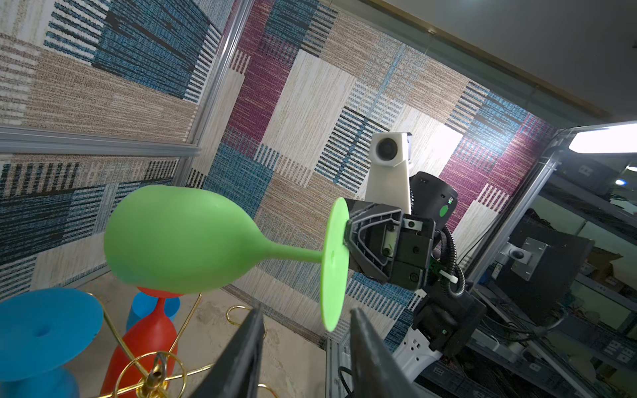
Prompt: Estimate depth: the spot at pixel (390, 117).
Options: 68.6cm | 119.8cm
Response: 68.6cm

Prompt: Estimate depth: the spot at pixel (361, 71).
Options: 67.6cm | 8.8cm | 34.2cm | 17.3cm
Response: 67.6cm

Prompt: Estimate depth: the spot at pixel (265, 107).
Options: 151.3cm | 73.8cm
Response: 73.8cm

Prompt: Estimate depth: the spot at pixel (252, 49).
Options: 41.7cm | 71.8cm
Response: 71.8cm

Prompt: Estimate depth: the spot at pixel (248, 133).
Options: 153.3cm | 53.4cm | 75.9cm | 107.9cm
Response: 75.9cm

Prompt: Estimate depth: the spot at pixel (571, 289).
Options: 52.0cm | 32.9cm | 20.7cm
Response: 52.0cm

